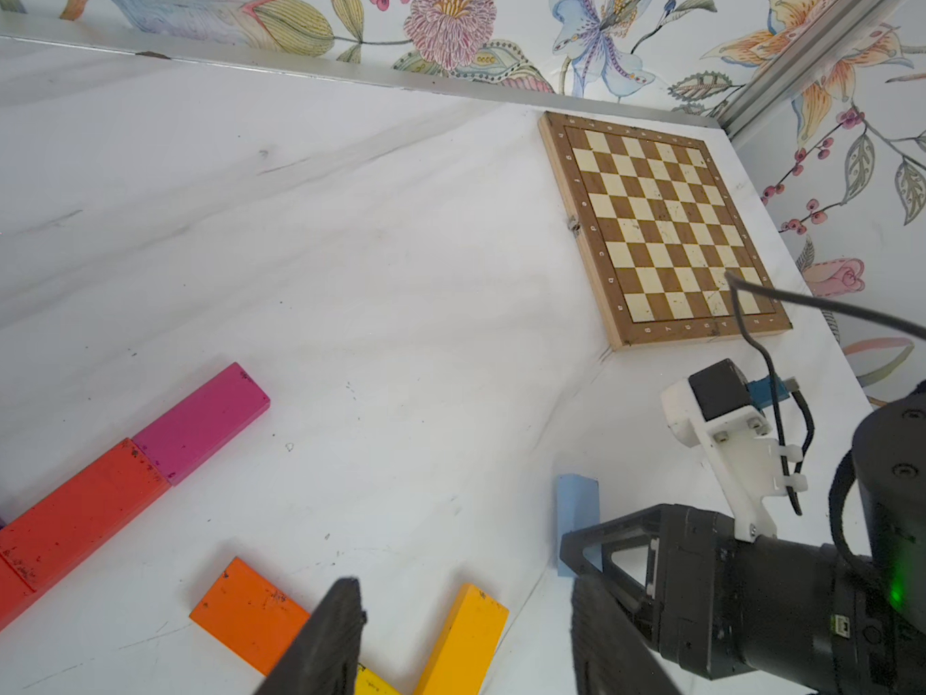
> Would the gripper have to move left or right to meet the light blue block @ <576, 488>?
A. left
B. right
B.
> Fingertips: closer than 780mm to the chessboard @ <662, 236>?
A. Yes
B. No
A.
> what's the side-to-side gap from the fingers to the red block @ <67, 525>
A. 178mm right
B. 178mm left
B.
> Which way must you shift to be aligned with the magenta block @ <195, 429>: left or right?
A. left
B. right
A.
